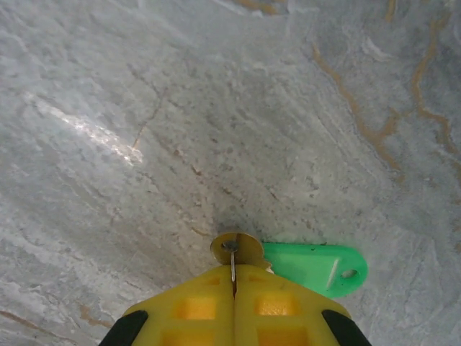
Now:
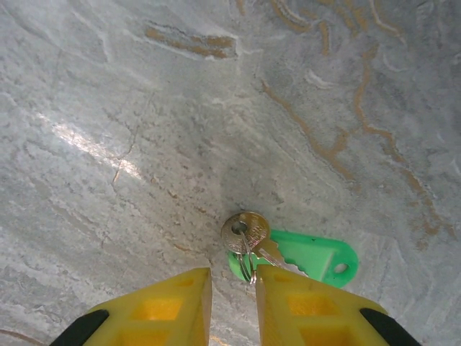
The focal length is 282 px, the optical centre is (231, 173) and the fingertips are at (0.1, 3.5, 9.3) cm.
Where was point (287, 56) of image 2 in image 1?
[345, 19]
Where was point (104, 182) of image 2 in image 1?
[120, 150]
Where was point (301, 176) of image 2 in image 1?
[341, 161]
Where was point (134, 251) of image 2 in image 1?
[146, 232]
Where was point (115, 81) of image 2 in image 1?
[145, 32]
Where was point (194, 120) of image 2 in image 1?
[230, 86]
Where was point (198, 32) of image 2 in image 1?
out of view
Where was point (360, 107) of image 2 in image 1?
[418, 86]
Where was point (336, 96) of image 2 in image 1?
[393, 71]
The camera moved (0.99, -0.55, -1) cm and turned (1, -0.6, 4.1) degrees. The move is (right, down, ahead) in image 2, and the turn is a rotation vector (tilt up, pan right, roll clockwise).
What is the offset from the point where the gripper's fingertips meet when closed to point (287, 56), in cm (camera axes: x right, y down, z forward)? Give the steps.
Match in image 1: (345, 19)
Lens distortion: small
Without the rotation = (345, 19) rotated by (-1, 0.6, -4.1) degrees = (336, 17)
Shift in x = 336 − 287 = 49 px
Pixels from centre = 336 − 231 = 105 px
Depth = (focal length × move right − pixels from centre × move ahead) / shift = (282 × 0.99 − 105 × (-1)) / 49 = (279.18 − (-105)) / 49 = 384.18 / 49 = 7.8 cm
Right of the camera = (x − centre x) × depth / focal length = (287 − 231) × 7.8 / 282 = 1.5 cm
Down from the camera = (y − centre y) × depth / focal length = (56 − 173) × 7.8 / 282 = -3.2 cm
From the fingertips = (right, down, depth) − fingertips = (1.5, -3.2, 7.8) − (0.1, 3.5, 9.3) = (1.4, -6.7, -1.5) cm
Would closing now pinch that exact spot? no
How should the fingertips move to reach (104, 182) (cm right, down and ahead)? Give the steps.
Match in image 1: (120, 150)
Lens distortion: small
Without the rotation = (120, 150) rotated by (-1, 0.6, -4.1) degrees = (122, 163)
Shift in y = 163 − 182 = -19 px
Pixels from centre = 163 − 173 = -10 px
Depth = (focal length × move down − pixels from centre × move ahead) / shift = (282 × (-0.55) − (-10) × (-1)) / (-19) = (-155.1 − 10) / (-19) = -165.1 / (-19) = 8.7 cm
Right of the camera = (x − centre x) × depth / focal length = (104 − 231) × 8.7 / 282 = -3.9 cm
Down from the camera = (y − centre y) × depth / focal length = (182 − 173) × 8.7 / 282 = 0.3 cm
From the fingertips = (right, down, depth) − fingertips = (-3.9, 0.3, 8.7) − (0.1, 3.5, 9.3) = (-4.0, -3.2, -0.6) cm
Would closing now pinch that exact spot? no
